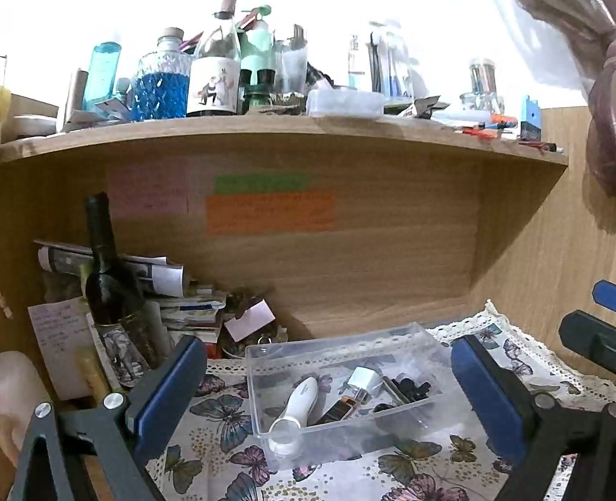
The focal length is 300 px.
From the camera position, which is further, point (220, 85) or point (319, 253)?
point (319, 253)

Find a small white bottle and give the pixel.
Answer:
(362,383)

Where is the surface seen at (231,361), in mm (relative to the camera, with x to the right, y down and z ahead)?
(-113, 159, 398)

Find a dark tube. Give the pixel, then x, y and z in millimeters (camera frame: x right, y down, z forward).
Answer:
(342,410), at (41, 203, 337)

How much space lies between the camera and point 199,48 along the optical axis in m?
0.236

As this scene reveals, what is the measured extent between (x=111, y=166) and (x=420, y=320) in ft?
2.157

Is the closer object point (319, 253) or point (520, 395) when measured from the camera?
point (520, 395)

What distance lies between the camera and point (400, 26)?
0.395m

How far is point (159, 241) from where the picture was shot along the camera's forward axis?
0.442 meters

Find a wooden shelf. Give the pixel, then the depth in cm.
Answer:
(281, 125), 23.6 cm

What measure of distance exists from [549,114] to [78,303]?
2.480ft

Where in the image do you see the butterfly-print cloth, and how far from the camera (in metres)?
[330,497], 0.222 metres

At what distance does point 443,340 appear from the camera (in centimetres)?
49.4

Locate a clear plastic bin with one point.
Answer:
(281,357)

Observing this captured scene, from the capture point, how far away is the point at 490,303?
49.7cm

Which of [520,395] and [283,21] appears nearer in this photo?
[520,395]

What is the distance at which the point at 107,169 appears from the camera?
390 millimetres

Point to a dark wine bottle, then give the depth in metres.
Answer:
[108,270], 0.270 metres

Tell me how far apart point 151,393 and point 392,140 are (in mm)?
285

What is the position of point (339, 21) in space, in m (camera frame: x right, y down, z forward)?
(0.049, -0.413, 0.418)

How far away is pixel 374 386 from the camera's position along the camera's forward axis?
14.10 inches

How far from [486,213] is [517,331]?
0.248 metres

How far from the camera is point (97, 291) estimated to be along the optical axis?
26.1 centimetres
